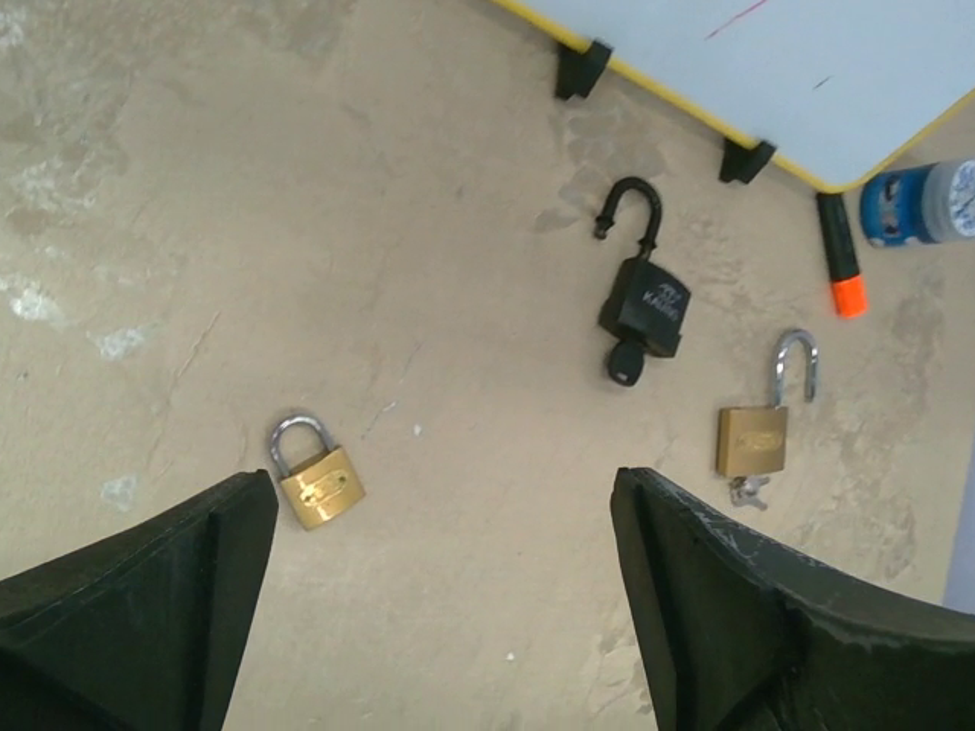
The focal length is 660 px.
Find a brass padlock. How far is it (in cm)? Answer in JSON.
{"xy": [325, 488], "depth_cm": 33.8}
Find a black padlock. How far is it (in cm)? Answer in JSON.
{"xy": [643, 311], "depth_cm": 41.1}
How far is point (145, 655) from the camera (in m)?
0.09
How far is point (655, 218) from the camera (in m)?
0.43
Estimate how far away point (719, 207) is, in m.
0.47
